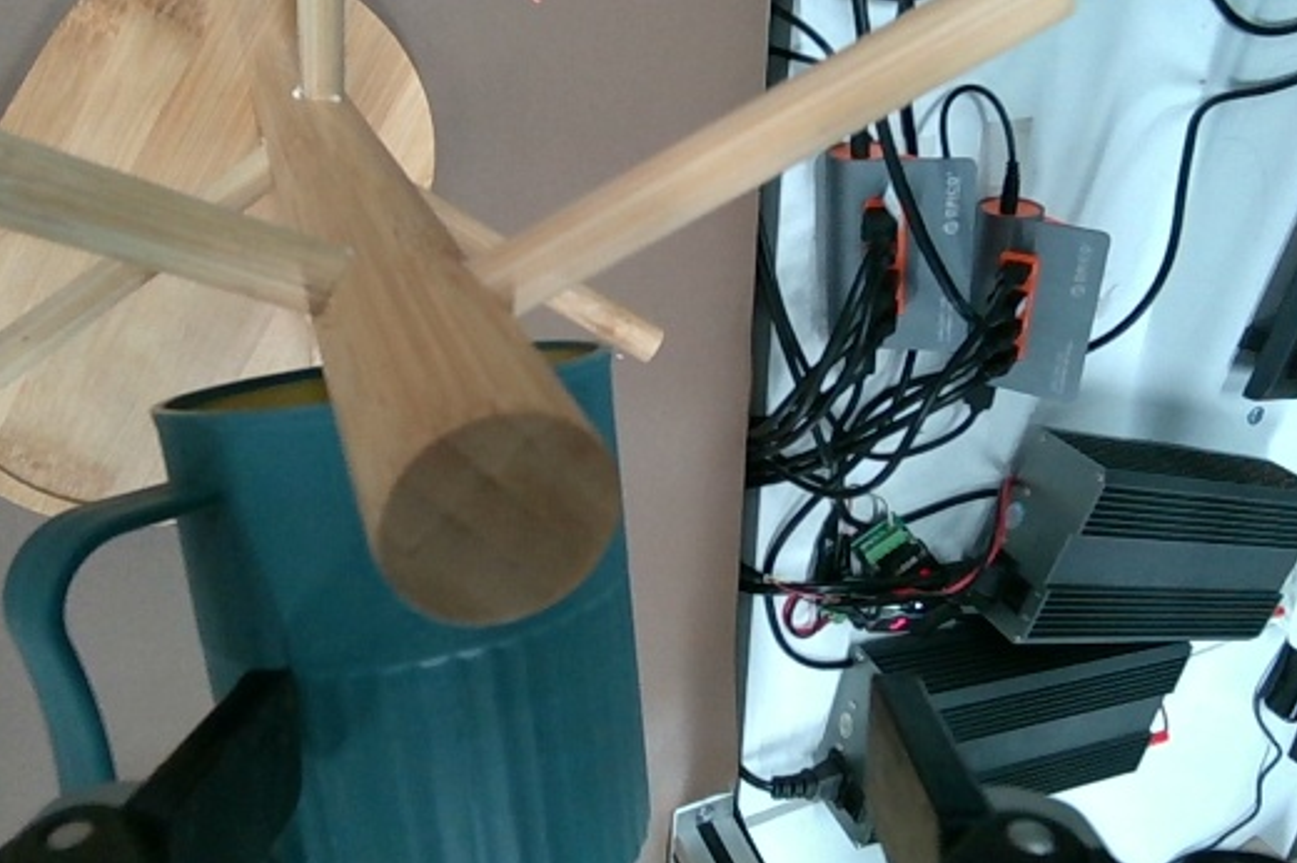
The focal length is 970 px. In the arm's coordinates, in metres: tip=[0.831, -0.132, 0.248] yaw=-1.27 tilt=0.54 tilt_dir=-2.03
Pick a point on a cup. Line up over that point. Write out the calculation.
Cup: at (465, 729)
Spot straight below the gripper: (583, 730)
Error right in the image ≈ -0.021 m
Error up in the image ≈ 0.015 m
Image right, in the arm's axes = (cos(yaw), sin(yaw)) = (cos(-1.27), sin(-1.27)) = (0.296, -0.955)
Image up, in the arm's axes = (-sin(yaw), cos(yaw)) = (0.955, 0.296)
Move = error right × image right + error up × image up = -0.021 × (0.296, -0.955) + 0.015 × (0.955, 0.296) = (0.008, 0.024) m
Target = tip + move = (0.831, -0.132) + (0.008, 0.024) = (0.839, -0.108) m
Distance to move = √(0.008² + 0.024²) = 0.025 m
Lined up before moving (within 0.02 m)? 0.025 ≥ 0.02, so no
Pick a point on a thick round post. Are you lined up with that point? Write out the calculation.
Thick round post: at (437, 392)
Spot straight below the gripper: (583, 730)
Error right in the image ≈ -0.024 m
Error up in the image ≈ 0.086 m
Image right, in the arm's axes = (cos(yaw), sin(yaw)) = (cos(-1.27), sin(-1.27)) = (0.296, -0.955)
Image up, in the arm's axes = (-sin(yaw), cos(yaw)) = (0.955, 0.296)
Move = error right × image right + error up × image up = -0.024 × (0.296, -0.955) + 0.086 × (0.955, 0.296) = (0.075, 0.048) m
Target = tip + move = (0.831, -0.132) + (0.075, 0.048) = (0.906, -0.084) m
Distance to move = √(0.075² + 0.048²) = 0.089 m
Lined up (within 0.02 m)? 0.089 ≥ 0.02, so no
